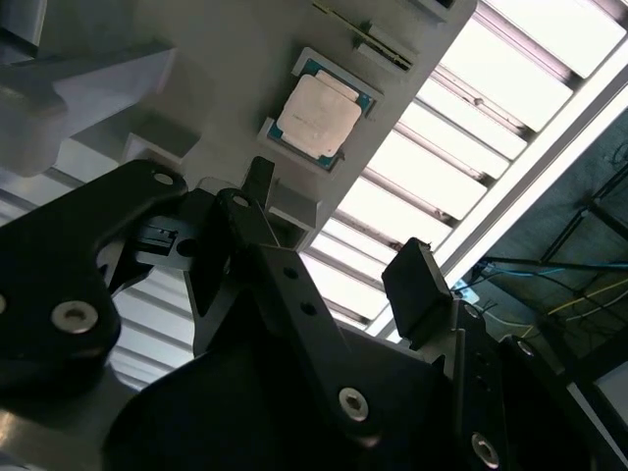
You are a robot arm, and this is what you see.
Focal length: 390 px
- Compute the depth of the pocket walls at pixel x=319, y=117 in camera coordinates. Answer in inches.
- 9.5 inches
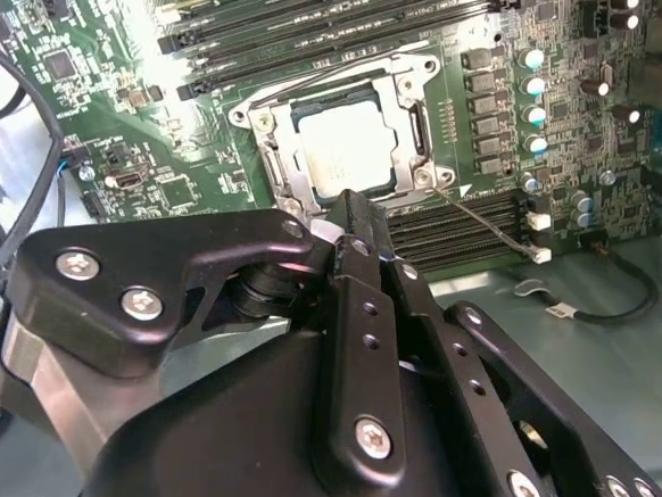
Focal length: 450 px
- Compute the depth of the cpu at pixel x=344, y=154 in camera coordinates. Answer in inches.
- 8.8 inches
